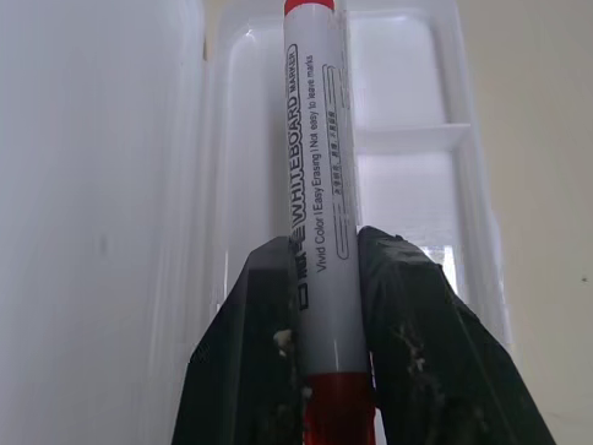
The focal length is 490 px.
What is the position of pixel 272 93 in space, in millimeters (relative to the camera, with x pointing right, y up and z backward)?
(-9, 46, -173)

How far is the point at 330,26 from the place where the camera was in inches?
4.57

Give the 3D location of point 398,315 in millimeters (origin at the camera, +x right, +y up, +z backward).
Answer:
(14, -13, -70)

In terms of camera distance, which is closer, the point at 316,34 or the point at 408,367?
the point at 408,367

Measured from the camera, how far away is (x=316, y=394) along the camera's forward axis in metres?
0.08

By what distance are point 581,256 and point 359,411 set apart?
104 mm

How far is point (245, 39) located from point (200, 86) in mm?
28

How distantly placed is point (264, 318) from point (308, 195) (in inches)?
1.40

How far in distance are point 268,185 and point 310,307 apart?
0.256 ft

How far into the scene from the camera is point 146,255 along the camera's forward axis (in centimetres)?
14.2

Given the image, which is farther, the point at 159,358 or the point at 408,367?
the point at 159,358

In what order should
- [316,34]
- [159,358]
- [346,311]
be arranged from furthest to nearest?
[159,358], [316,34], [346,311]

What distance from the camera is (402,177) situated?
16.0 cm

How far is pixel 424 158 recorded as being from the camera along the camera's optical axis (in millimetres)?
161

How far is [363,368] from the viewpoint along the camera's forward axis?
83mm

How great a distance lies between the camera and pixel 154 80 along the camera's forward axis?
149mm

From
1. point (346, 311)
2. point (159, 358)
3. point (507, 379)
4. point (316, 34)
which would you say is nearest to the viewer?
point (507, 379)

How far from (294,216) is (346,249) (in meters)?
0.01

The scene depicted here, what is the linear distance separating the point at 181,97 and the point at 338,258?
0.10m

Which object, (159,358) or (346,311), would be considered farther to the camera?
(159,358)

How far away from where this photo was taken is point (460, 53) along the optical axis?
0.560 ft

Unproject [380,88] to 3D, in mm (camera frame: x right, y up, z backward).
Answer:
(29, 47, -171)

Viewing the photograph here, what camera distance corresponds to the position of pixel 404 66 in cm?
17.3
